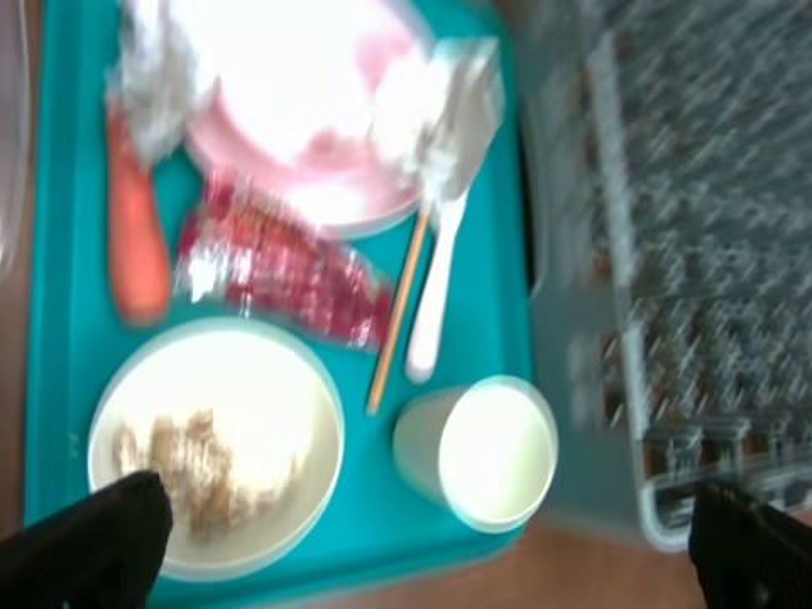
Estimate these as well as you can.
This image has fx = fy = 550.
The teal tray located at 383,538 is located twenty-eight centimetres from the end effector's fingertips.
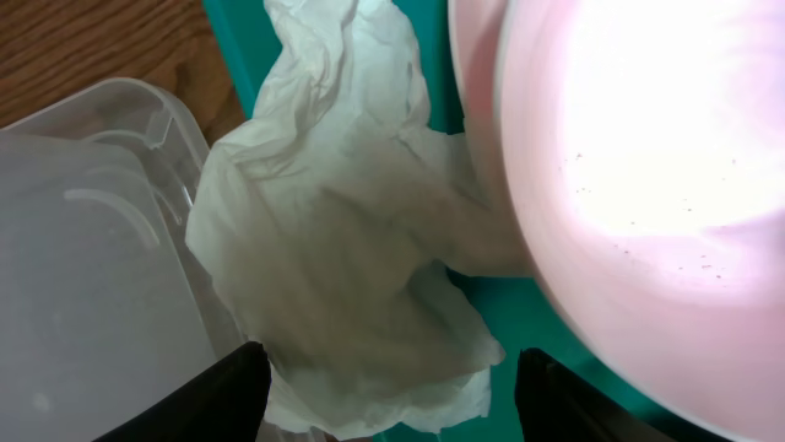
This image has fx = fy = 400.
The pale pink plate located at 642,102 is located nine centimetres from the end effector's fingertips.
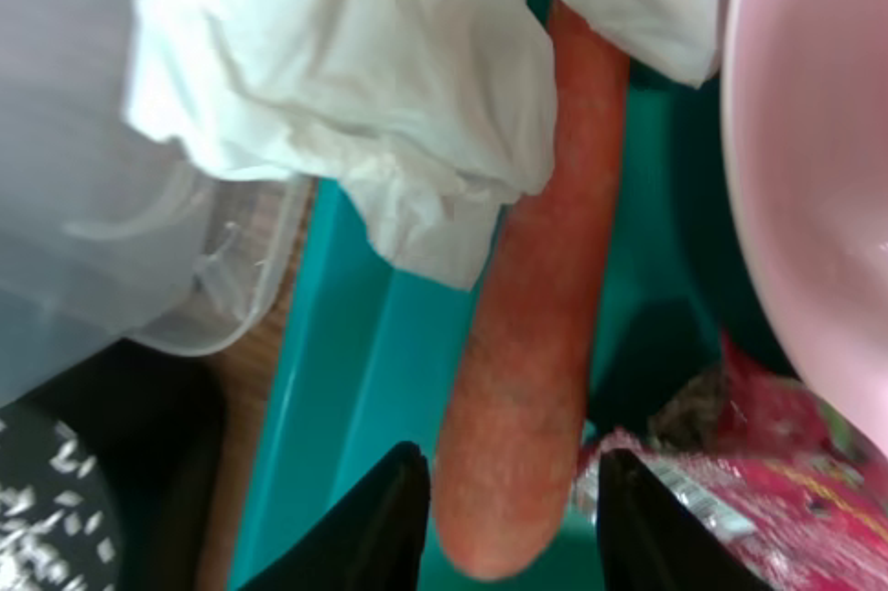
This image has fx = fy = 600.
The carrot is located two centimetres from the end effector's fingertips.
